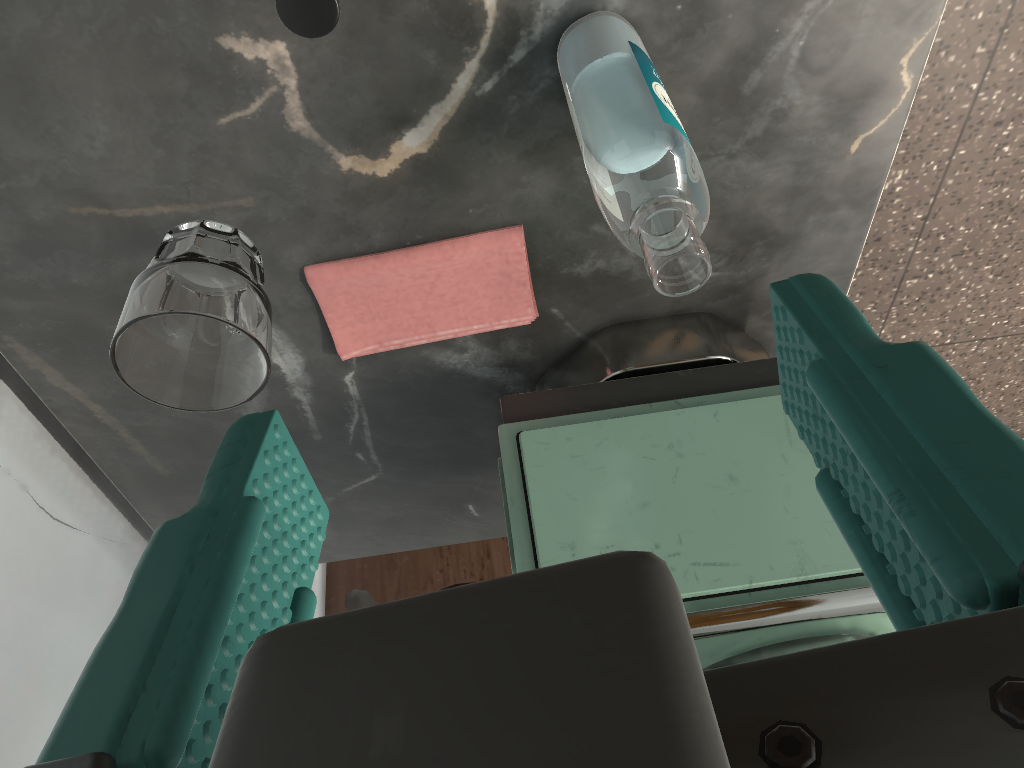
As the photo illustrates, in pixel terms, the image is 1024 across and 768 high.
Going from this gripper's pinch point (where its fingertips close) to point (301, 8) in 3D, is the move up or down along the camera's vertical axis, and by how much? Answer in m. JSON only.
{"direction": "up", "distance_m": 0.120}

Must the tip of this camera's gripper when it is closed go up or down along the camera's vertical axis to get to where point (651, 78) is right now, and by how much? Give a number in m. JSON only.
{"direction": "up", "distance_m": 0.145}

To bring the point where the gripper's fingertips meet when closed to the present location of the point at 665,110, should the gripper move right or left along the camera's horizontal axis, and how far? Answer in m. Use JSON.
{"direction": "right", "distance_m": 0.063}

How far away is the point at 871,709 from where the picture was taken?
2.51 inches

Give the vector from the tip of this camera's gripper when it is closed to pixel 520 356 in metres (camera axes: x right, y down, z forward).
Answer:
(0.002, -0.025, 0.446)

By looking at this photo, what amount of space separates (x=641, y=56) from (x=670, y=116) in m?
0.051

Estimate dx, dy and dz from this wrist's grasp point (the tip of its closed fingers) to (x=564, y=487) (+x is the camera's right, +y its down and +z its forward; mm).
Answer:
(28, 59, 336)

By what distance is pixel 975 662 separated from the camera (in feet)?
0.212

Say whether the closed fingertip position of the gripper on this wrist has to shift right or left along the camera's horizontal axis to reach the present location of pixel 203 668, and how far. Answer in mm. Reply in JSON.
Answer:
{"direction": "left", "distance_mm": 44}

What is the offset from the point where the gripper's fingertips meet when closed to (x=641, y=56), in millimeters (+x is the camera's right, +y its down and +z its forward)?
(58, -160, 224)

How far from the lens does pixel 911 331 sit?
1832 mm

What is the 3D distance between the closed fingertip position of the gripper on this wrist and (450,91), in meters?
0.321

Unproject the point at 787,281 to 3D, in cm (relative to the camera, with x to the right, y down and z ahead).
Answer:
(4.9, -1.8, 14.4)

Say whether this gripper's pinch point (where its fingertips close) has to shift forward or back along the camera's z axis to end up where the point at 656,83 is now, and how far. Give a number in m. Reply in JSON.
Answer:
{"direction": "forward", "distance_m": 0.212}

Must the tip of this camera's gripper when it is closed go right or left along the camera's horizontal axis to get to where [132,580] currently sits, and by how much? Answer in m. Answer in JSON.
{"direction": "left", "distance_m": 0.061}

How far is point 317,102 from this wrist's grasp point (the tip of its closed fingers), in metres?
0.330

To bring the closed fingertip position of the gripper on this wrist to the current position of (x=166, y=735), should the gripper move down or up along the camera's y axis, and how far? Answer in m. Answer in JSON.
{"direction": "down", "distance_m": 0.037}

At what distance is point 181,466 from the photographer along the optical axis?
659mm
